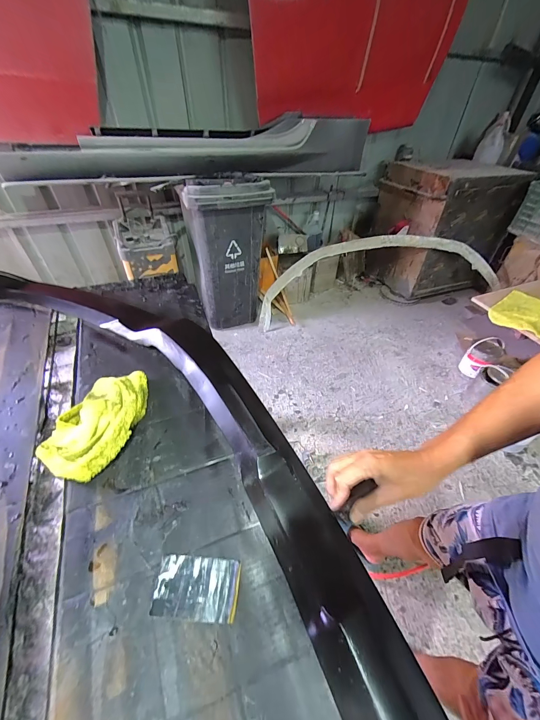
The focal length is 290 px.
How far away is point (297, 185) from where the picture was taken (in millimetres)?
2051

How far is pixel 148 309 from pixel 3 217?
1.521m

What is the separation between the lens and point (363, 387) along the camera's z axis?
171.1 centimetres

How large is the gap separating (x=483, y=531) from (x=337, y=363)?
138.8cm

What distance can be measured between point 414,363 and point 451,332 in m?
0.502

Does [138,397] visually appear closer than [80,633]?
No

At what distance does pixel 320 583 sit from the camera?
1.250 feet

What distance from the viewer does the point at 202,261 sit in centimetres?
167.5

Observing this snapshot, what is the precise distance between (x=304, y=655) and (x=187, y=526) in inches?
8.88

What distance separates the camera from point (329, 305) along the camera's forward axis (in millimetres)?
2320

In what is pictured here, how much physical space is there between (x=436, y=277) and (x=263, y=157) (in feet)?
4.974

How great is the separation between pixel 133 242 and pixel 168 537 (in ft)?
5.522

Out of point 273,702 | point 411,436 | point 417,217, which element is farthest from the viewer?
point 417,217

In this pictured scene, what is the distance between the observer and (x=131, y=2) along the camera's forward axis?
53.52 inches

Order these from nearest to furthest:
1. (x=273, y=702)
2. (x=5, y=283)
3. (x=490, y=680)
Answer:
(x=273, y=702), (x=490, y=680), (x=5, y=283)

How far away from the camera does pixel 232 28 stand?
1482mm

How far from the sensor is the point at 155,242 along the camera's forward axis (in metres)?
1.736

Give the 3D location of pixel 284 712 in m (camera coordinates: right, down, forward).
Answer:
(0.017, 0.403, 0.336)

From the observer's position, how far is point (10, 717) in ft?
1.105

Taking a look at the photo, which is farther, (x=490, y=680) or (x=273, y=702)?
(x=490, y=680)

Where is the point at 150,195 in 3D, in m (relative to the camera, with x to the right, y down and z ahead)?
(-0.720, -0.995, 1.779)

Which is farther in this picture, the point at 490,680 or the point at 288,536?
the point at 490,680

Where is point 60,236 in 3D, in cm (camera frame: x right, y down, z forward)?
(-123.1, -72.6, 173.4)
